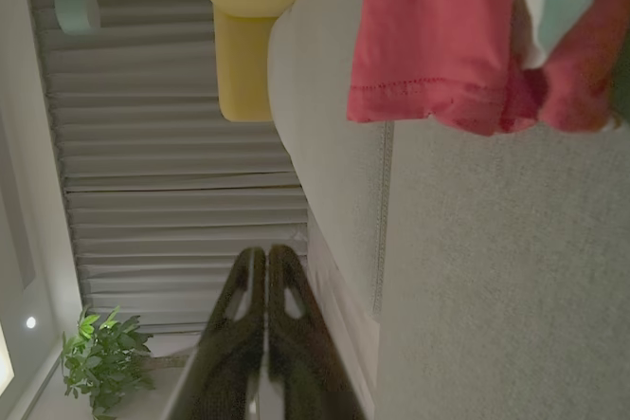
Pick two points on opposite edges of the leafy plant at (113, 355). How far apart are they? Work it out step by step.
True size ≈ 73.1 cm
Opposite edges: (67, 394), (141, 333)
Size in pixels = √((141 - 67)² + (394 - 333)²) = 96 px
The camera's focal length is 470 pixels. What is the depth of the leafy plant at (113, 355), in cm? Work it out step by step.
Depth = focal length × true size / size in pixels = 470 × 73.1 / 96 = 357.9 cm
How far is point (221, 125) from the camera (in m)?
3.691
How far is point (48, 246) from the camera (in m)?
3.919
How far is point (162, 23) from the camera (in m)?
3.442
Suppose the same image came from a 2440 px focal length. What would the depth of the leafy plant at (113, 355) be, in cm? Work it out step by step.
Depth = focal length × true size / size in pixels = 2440 × 73.1 / 96 = 1858.0 cm
